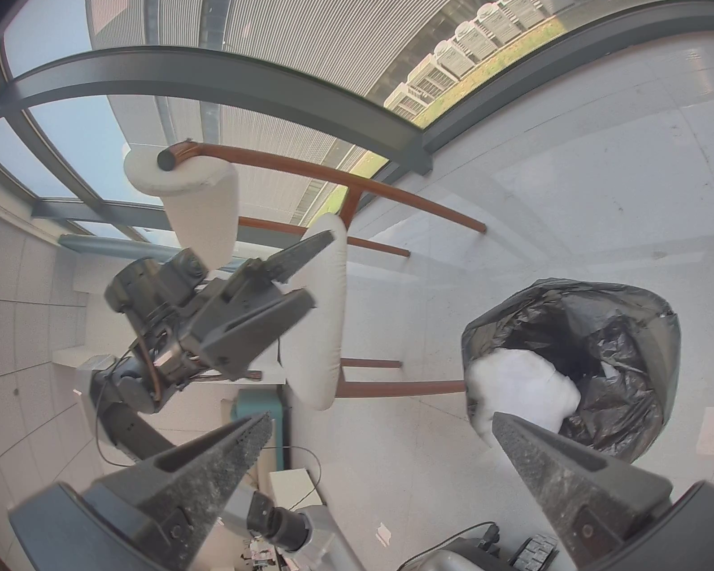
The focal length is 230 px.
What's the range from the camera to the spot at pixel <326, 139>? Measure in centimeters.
95.4 cm.

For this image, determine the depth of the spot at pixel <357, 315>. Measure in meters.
1.208 m.

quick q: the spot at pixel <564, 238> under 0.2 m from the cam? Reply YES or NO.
NO.

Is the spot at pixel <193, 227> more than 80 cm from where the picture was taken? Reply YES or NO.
NO.

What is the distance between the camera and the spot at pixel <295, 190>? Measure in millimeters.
1327 mm.

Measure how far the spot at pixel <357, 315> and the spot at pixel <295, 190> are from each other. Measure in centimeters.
81.4 cm.

